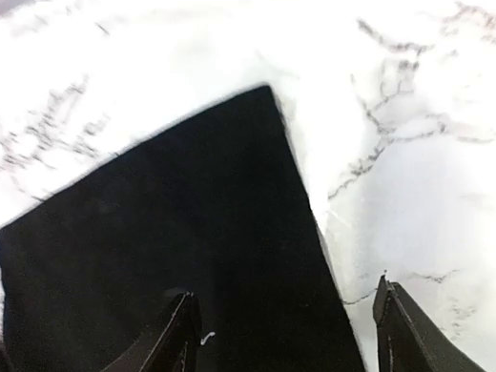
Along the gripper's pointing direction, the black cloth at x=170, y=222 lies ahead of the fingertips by 3.3 centimetres.
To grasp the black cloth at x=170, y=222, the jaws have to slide left.
